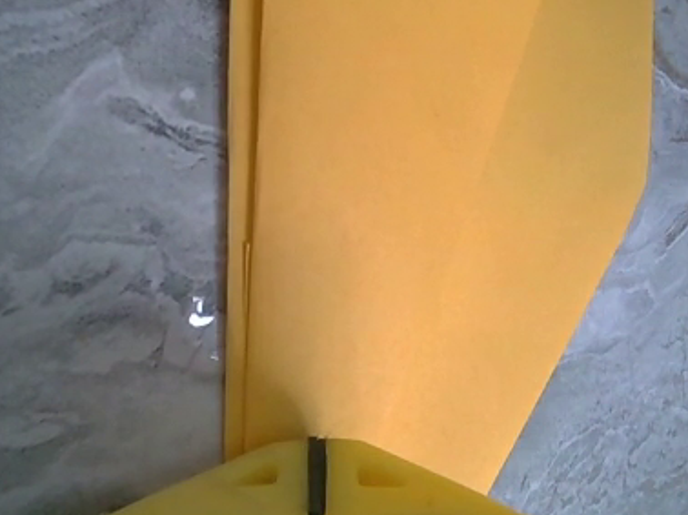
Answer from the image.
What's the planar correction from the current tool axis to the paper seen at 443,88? right by 1.8 cm, up by 4.4 cm
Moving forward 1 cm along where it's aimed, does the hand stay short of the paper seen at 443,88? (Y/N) Y
